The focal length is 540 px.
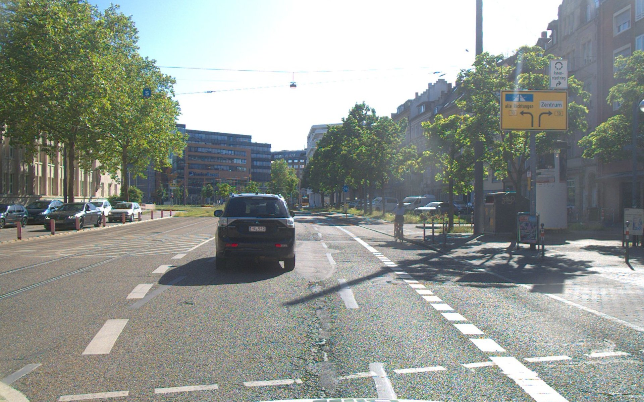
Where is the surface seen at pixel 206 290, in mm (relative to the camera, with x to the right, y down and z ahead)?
(-2096, 1533, 9386)

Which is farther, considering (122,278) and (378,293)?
(122,278)

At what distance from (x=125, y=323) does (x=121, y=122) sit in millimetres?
44079

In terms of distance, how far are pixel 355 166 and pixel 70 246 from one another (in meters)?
34.8

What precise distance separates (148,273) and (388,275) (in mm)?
5101

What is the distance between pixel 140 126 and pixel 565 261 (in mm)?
37345

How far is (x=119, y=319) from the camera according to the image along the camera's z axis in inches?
278

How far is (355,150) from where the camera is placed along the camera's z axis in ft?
163

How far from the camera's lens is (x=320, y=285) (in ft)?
33.4

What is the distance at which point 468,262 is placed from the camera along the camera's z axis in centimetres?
1467

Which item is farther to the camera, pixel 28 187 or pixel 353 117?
pixel 28 187

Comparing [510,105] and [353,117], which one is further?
[353,117]

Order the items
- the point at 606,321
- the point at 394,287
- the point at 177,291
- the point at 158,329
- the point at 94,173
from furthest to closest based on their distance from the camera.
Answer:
the point at 94,173 → the point at 394,287 → the point at 177,291 → the point at 606,321 → the point at 158,329

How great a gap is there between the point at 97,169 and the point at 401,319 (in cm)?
7927

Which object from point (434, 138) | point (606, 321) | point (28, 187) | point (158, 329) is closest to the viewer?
point (158, 329)

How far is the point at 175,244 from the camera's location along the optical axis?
19.6 meters

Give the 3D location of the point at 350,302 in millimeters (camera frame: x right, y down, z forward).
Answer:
(348, 1543, 8340)

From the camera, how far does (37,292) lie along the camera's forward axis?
30.5 ft

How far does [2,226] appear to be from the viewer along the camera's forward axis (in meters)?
31.8

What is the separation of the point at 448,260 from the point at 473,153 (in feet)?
44.3

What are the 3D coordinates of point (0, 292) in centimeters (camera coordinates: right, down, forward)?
(-564, 156, 934)

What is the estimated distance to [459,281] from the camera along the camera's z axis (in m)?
10.6

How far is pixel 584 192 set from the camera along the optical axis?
46.5 meters
